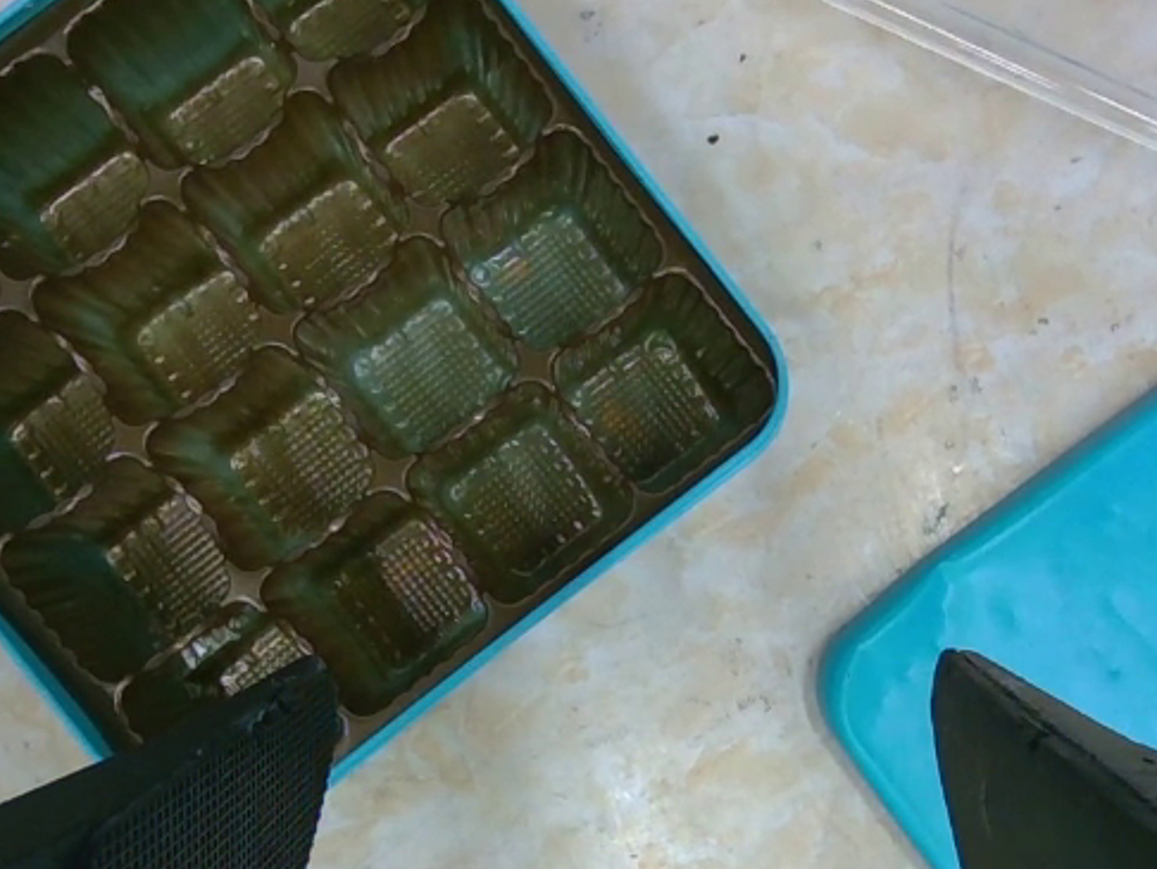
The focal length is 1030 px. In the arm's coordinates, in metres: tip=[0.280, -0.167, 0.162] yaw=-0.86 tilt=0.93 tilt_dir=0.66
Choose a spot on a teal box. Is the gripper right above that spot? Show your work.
Teal box: pixel (301, 332)
Going straight down, the gripper lands at: (599, 643)
Error right in the picture ≈ -0.081 m
Error up in the picture ≈ 0.085 m
Picture right, in the arm's axes = (cos(yaw), sin(yaw)) = (cos(-0.86), sin(-0.86)) = (0.652, -0.758)
Picture up, in the arm's axes = (-sin(yaw), cos(yaw)) = (0.758, 0.652)
Move = error right × picture right + error up × picture up = -0.081 × (0.652, -0.758) + 0.085 × (0.758, 0.652) = (0.012, 0.117) m
Goal = tip + move = (0.280, -0.167) + (0.012, 0.117) = (0.292, -0.050) m
Distance to move = √(0.012² + 0.117²) = 0.118 m
Lined up (within 0.02 m)? 0.118 ≥ 0.02, so no
